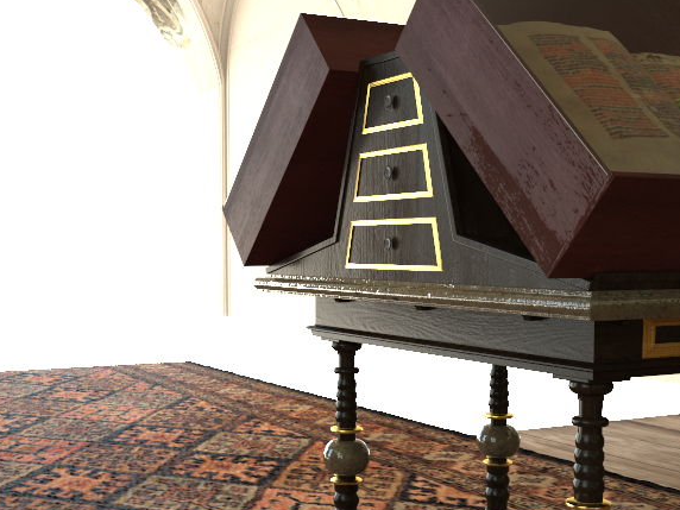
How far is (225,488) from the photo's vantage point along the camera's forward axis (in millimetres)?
5465

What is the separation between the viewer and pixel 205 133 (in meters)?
20.0

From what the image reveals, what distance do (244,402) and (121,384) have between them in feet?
5.38

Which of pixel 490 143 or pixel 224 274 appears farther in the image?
pixel 224 274

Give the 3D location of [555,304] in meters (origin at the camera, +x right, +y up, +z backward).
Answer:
(0.46, -0.11, -2.24)

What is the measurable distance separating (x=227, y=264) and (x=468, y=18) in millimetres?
17127

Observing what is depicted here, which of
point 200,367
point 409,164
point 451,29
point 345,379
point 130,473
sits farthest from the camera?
point 200,367

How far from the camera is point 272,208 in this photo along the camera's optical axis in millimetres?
3330

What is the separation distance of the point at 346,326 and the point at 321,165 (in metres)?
0.51

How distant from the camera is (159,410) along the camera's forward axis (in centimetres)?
804

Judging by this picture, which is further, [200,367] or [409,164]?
[200,367]

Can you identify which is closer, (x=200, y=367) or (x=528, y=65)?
(x=528, y=65)

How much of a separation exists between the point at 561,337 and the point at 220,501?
3106 millimetres

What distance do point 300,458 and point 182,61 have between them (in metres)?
15.2

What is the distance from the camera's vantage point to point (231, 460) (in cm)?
616

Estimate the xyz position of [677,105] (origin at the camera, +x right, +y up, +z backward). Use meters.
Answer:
(0.74, 0.33, -2.36)

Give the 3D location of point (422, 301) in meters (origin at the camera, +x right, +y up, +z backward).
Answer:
(0.21, -0.12, -2.69)

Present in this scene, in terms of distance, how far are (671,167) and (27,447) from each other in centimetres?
533

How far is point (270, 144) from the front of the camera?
3309mm

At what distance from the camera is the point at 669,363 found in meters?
2.45

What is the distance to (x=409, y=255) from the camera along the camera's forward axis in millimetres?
2797

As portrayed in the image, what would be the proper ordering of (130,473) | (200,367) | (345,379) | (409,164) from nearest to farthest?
(409,164) → (345,379) → (130,473) → (200,367)

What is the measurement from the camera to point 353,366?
137 inches
